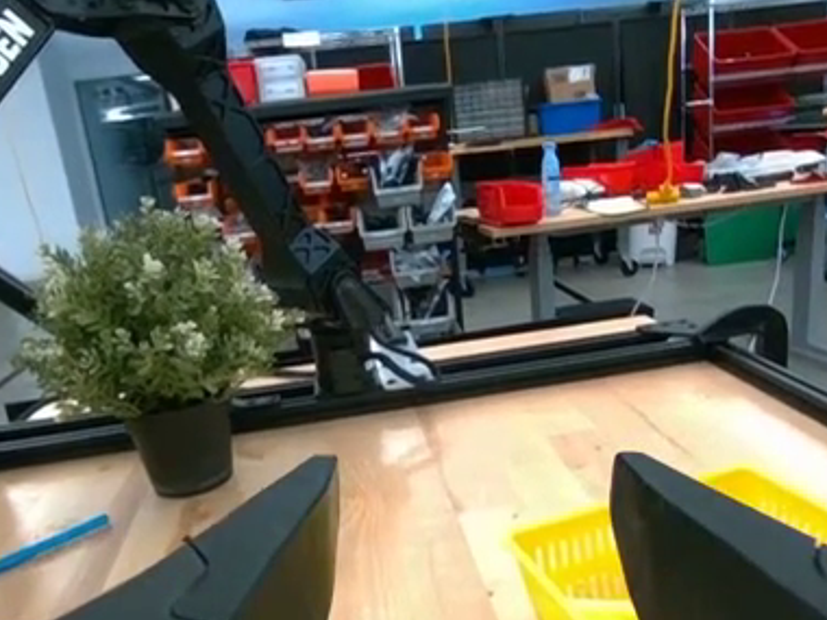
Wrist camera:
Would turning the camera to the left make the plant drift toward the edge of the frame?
no
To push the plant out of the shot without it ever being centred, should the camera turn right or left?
right
